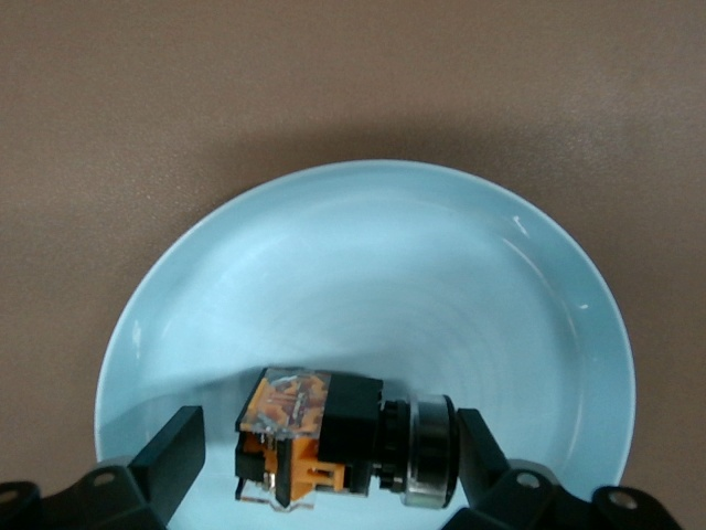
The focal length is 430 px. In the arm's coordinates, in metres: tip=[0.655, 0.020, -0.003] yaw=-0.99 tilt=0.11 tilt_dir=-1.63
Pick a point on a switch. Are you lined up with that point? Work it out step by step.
Switch: at (331, 436)
Spot straight below the gripper: (329, 431)
Gap right in the picture ~ 0.000 m
Gap up in the picture ~ 0.019 m
Picture right, in the arm's axes = (cos(yaw), sin(yaw)) = (cos(-0.99), sin(-0.99)) = (0.549, -0.836)
Picture up, in the arm's axes = (-sin(yaw), cos(yaw)) = (0.836, 0.549)
Move = gap right * picture right + gap up * picture up = 0.000 * (0.549, -0.836) + 0.019 * (0.836, 0.549) = (0.016, 0.010) m
Target = tip + move = (0.655, 0.020) + (0.016, 0.010) = (0.671, 0.030) m
Distance to move = sqrt(0.016**2 + 0.010**2) = 0.019 m
Lined up (within 0.02 m)? 0.019 < 0.02, so yes
